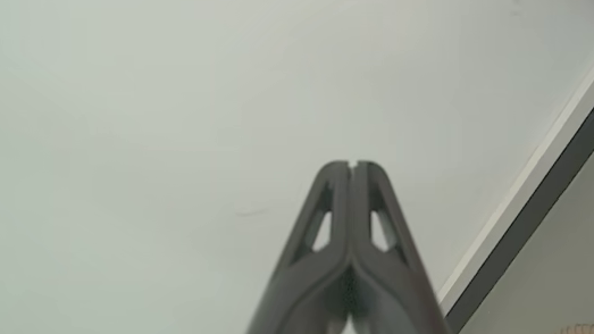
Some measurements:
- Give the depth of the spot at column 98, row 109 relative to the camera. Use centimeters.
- 60 cm from the camera.
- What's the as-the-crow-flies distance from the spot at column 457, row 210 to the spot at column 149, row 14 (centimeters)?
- 43 cm or so.
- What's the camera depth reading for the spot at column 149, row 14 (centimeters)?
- Depth: 55 cm.
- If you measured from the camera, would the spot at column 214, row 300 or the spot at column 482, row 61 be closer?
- That's the spot at column 482, row 61.
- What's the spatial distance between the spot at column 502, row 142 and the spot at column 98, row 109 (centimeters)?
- My estimate is 46 cm.
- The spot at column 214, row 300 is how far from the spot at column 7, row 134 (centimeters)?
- I get 32 cm.
